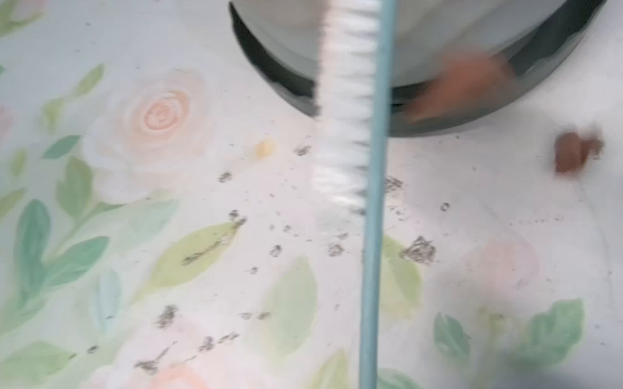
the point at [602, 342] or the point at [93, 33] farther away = the point at [93, 33]
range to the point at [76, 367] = 20.5 centimetres
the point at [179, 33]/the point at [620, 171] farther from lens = the point at [179, 33]
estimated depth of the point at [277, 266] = 19.5 centimetres
